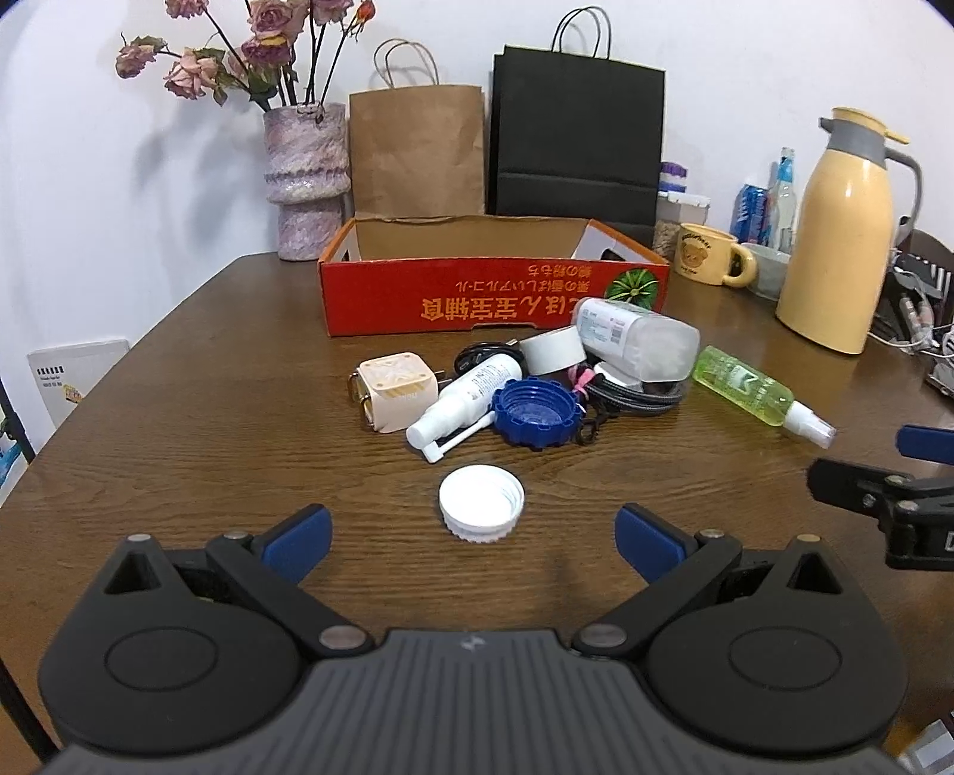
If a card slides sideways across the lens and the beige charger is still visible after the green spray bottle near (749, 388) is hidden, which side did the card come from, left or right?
Right.
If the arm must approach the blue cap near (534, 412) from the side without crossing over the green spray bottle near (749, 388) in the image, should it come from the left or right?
Left.
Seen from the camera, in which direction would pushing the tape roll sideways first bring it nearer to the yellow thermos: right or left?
Right.
